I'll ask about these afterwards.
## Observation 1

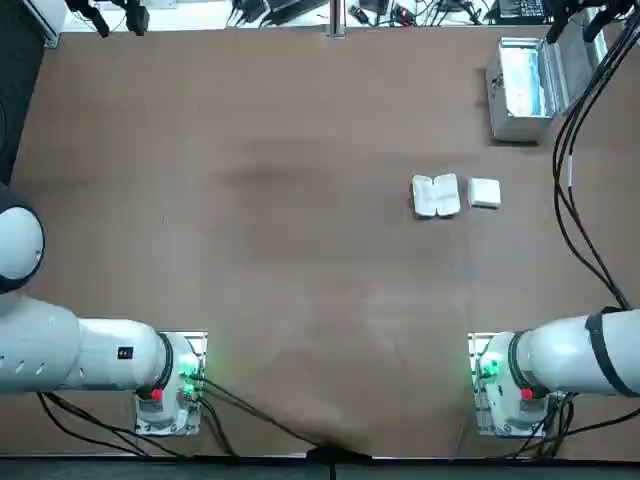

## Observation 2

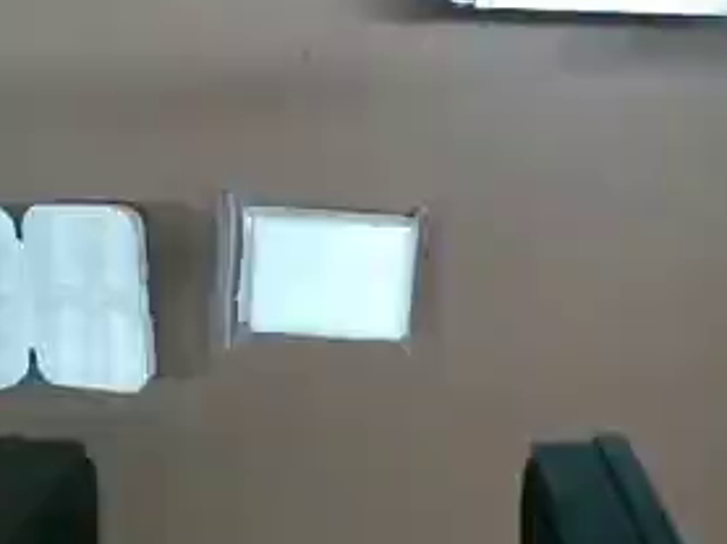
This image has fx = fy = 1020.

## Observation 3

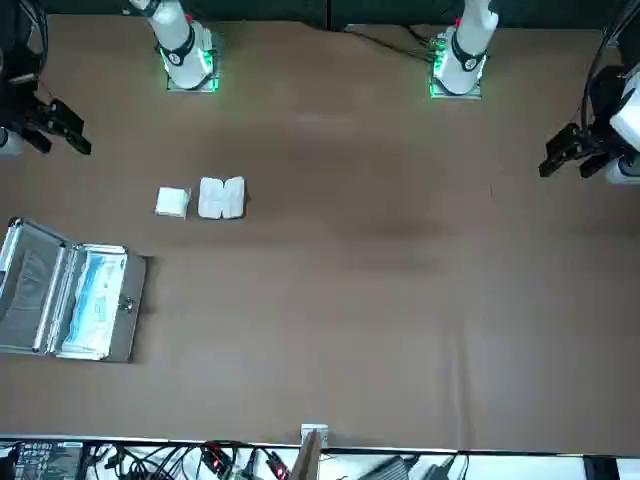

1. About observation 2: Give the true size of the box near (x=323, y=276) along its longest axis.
I'd guess 11.9 cm.
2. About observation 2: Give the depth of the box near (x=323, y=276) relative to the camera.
Roughly 57.8 cm from the viewpoint.
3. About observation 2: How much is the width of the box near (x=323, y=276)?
7.5 cm, roughly.
